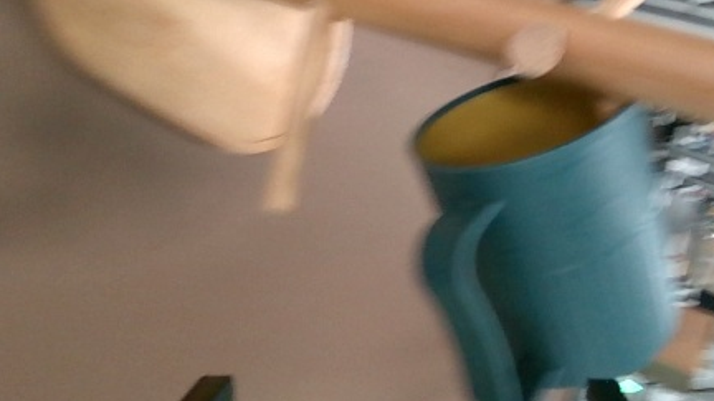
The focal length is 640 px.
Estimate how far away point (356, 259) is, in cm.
59.2
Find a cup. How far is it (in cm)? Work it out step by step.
Pixel: (544, 268)
Edges: (422, 260), (661, 226)
Size in pixels = √((661 − 422)² + (260 − 226)²) = 241 px
Real size ≈ 8.2 cm
Depth = focal length × real size / size in pixels = 640 × 8.2 / 241 = 21.8 cm
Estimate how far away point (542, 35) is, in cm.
19.1
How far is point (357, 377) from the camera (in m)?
0.671
